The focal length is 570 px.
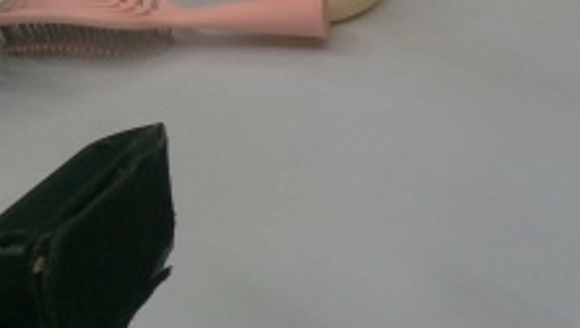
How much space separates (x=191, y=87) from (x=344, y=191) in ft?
0.413

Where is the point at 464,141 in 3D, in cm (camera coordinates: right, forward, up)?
(8.6, 27.2, 1.1)

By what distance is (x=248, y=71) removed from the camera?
1.119ft

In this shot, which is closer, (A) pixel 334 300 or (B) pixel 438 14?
(A) pixel 334 300

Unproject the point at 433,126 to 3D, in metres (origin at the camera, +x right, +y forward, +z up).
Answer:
(0.074, 0.284, 0.019)

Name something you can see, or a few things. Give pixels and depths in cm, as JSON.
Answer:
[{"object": "brush", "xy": [102, 9], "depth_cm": 35.8}]

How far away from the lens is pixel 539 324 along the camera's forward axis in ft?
0.648

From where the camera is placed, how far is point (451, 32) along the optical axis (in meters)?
0.351

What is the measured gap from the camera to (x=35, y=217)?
0.070 meters

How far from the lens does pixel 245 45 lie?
364 millimetres

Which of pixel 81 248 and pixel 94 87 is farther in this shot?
pixel 94 87

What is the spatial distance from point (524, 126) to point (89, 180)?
0.807ft

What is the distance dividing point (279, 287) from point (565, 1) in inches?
11.37

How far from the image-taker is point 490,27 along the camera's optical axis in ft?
1.146

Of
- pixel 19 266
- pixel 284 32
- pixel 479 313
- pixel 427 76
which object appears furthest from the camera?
pixel 284 32

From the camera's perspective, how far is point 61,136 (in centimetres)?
31.4

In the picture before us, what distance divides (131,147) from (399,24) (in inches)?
12.16

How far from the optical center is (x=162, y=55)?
1.199 ft
